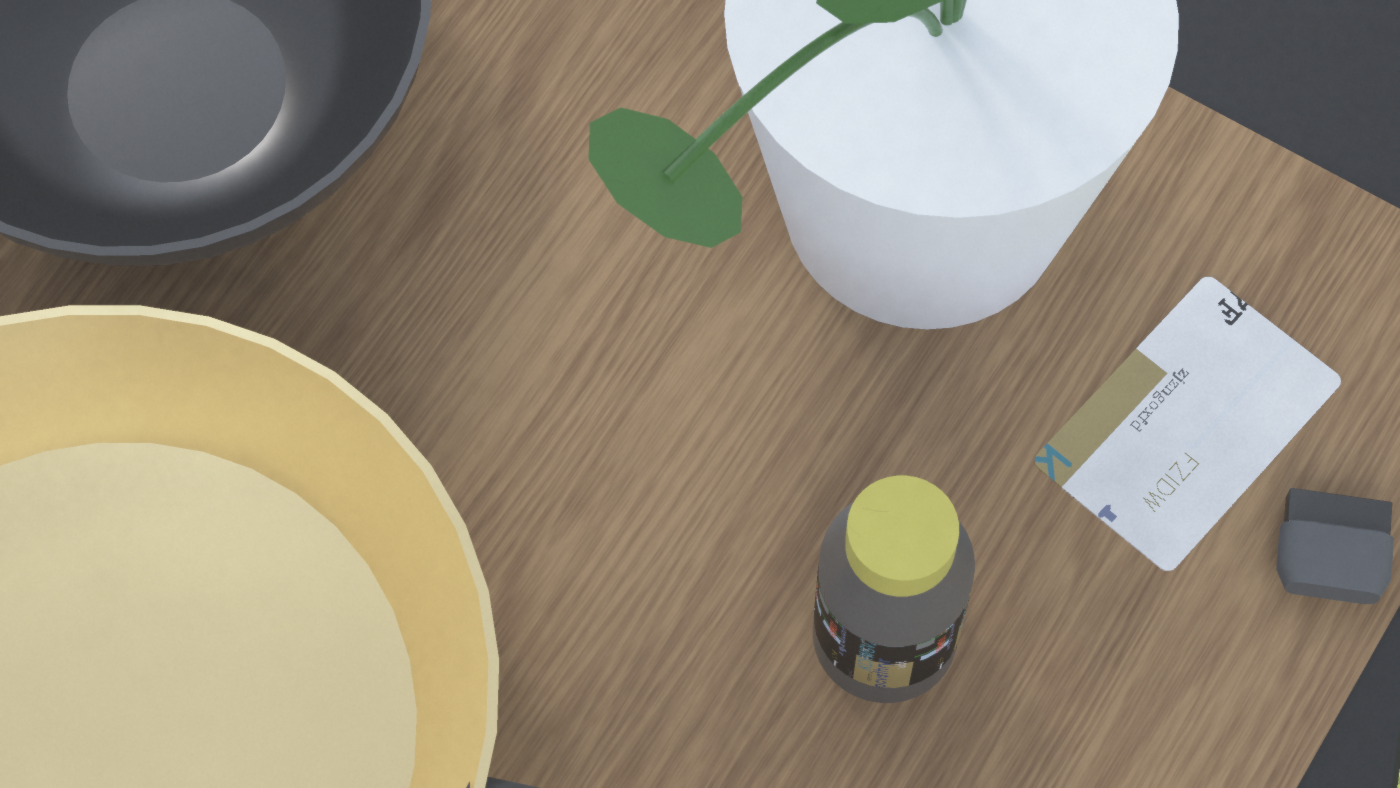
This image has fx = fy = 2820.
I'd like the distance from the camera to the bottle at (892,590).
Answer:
Roughly 29.8 inches
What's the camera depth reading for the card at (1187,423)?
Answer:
Roughly 33.9 inches
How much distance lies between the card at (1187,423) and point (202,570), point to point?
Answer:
Roughly 11.9 inches
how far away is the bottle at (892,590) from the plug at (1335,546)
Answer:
Roughly 6.1 inches
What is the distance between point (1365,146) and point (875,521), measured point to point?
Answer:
Roughly 9.8 inches
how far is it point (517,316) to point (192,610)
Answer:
Roughly 5.3 inches
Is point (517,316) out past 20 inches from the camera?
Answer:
Yes
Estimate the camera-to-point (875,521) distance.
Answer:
Roughly 29.8 inches
